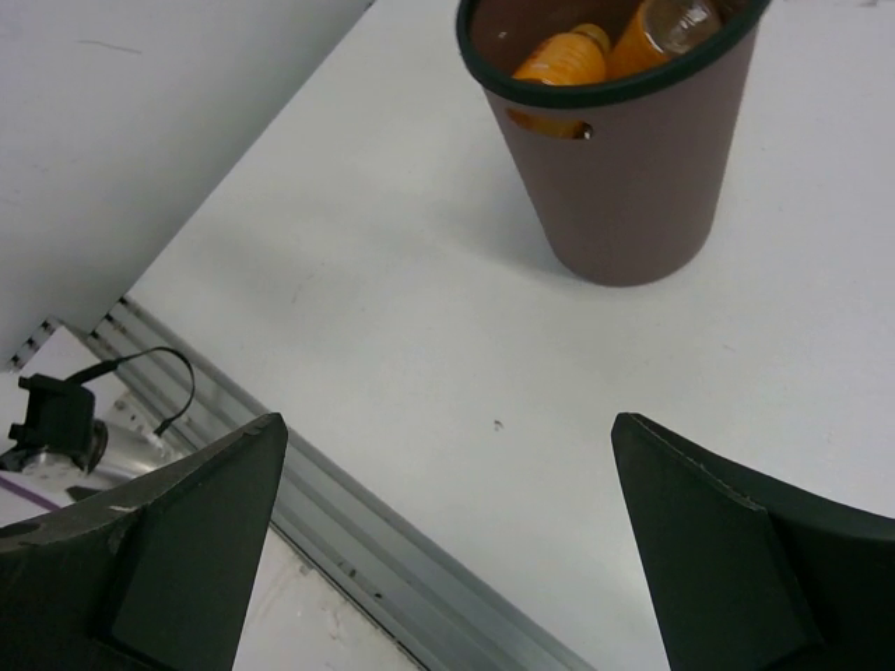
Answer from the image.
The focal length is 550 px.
Q1. How far should you strafe to line up with the bin at (629, 181)?
A1. To line the gripper up with the bin at (629, 181), it needs to move 12.4 cm to the right.

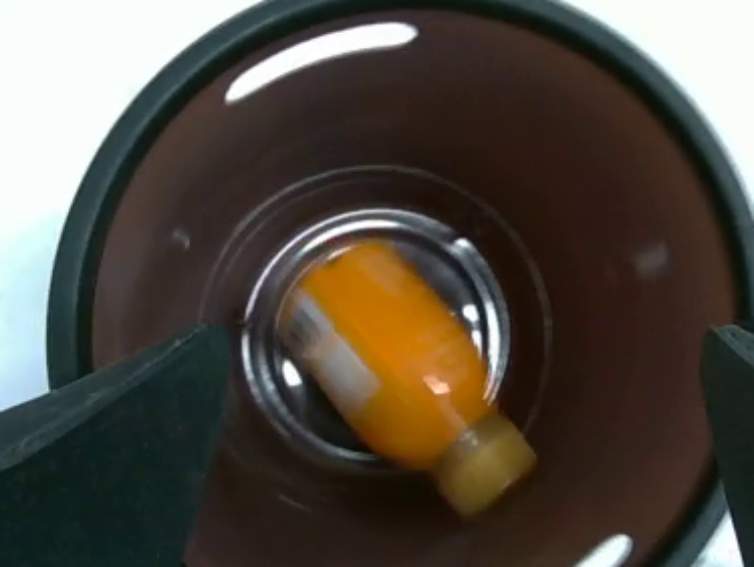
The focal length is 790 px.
Q2. How far should you strafe to line up with the brown bin at (85, 245)?
A2. To line the gripper up with the brown bin at (85, 245), it needs to move 9.5 cm to the left.

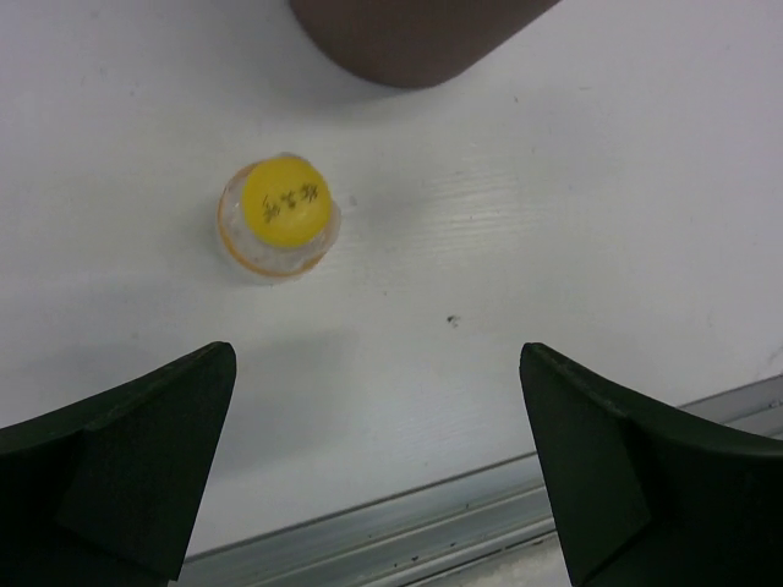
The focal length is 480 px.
Q3. How far should you strafe to line up with the yellow cap at (279, 214)?
A3. To line the gripper up with the yellow cap at (279, 214), it needs to move 3.5 cm to the left.

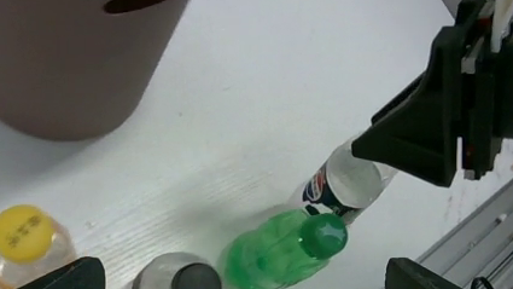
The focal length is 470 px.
Q4. How far should you strafe to line up with the yellow cap at (24, 246)?
A4. To line the gripper up with the yellow cap at (24, 246), it needs to move 12.4 cm to the left.

